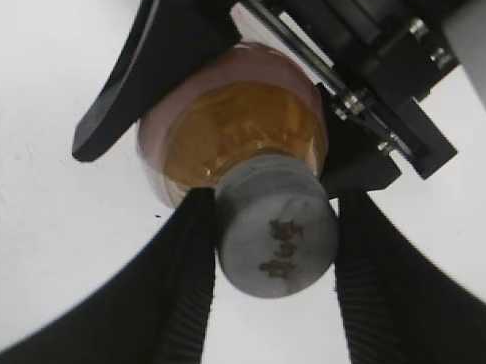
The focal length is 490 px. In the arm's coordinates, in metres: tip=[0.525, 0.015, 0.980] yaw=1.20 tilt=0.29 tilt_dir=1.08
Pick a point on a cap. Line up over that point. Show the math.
Cap: pixel (278, 239)
Going straight down, the gripper lands at: (278, 228)
Error right in the image ~ -0.005 m
Error up in the image ~ 0.009 m (measured in the arm's xy plane; from this camera angle, the point appears below the landing spot)
Image right, in the arm's axes = (cos(yaw), sin(yaw)) = (cos(1.20), sin(1.20)) = (0.362, 0.932)
Image up, in the arm's axes = (-sin(yaw), cos(yaw)) = (-0.932, 0.362)
Move = error right * image right + error up * image up = -0.005 * (0.362, 0.932) + 0.009 * (-0.932, 0.362) = (-0.010, -0.001) m
Goal = tip + move = (0.525, 0.015) + (-0.010, -0.001) = (0.515, 0.014) m
Distance to move = sqrt((-0.010)**2 + (-0.001)**2) = 0.010 m
Lined up already (within 0.02 m)? 0.010 < 0.02, so yes
